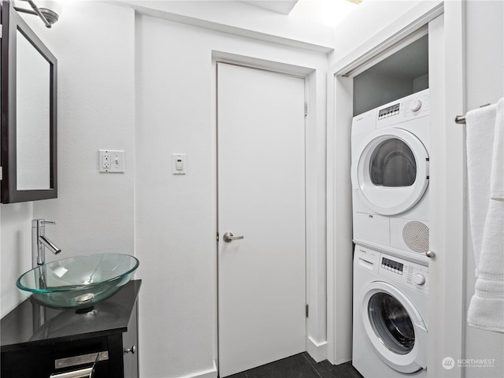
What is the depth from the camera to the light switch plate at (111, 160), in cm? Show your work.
Edges: (98, 161), (124, 161)
True size across the line of sight ≈ 13.6 cm
Size in the image = 124 − 98 = 26 px
Focal length ≈ 260 px
Depth = focal length × true size / size in the image = 260 × 13.6 / 26 = 136.0 cm
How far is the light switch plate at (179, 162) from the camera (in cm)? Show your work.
Edges: (179, 153), (179, 174)
True size across the line of sight ≈ 12.4 cm
Size in the image = 174 − 153 = 21 px
Depth = focal length × true size / size in the image = 260 × 12.4 / 21 = 153.5 cm
